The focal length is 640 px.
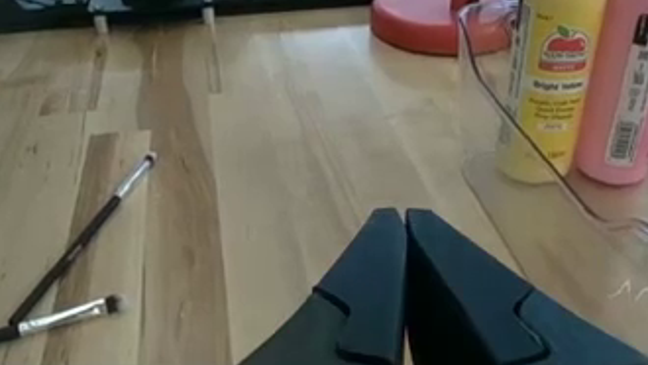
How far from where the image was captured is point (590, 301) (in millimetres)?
335

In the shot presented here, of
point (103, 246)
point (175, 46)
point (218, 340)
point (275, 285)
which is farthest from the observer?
point (175, 46)

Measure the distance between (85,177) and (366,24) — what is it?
13.29 inches

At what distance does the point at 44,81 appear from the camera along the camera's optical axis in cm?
55.0

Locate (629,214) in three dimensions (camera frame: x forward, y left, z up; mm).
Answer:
(391, -190, -20)

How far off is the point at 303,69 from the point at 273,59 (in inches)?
1.34

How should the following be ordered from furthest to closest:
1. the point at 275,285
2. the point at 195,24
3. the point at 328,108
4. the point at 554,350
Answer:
the point at 195,24, the point at 328,108, the point at 275,285, the point at 554,350

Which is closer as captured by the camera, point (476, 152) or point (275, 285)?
point (275, 285)

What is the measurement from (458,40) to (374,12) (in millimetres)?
96

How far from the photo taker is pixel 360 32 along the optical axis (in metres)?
0.629

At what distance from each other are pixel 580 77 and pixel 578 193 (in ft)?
0.259

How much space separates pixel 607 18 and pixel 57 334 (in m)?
0.342

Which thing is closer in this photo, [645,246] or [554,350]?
[554,350]

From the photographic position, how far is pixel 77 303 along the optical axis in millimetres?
342

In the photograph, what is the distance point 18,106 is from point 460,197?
0.355m

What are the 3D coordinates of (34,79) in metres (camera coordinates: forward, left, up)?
(0.553, 0.250, 0.090)

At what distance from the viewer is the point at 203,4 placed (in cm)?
64.4

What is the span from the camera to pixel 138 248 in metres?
0.375

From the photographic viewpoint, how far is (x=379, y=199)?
1.341ft

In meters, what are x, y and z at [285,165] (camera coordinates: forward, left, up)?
(0.442, 0.026, 0.012)

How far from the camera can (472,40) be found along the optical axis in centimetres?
55.5

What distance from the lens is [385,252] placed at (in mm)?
86

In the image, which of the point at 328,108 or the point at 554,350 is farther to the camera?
the point at 328,108
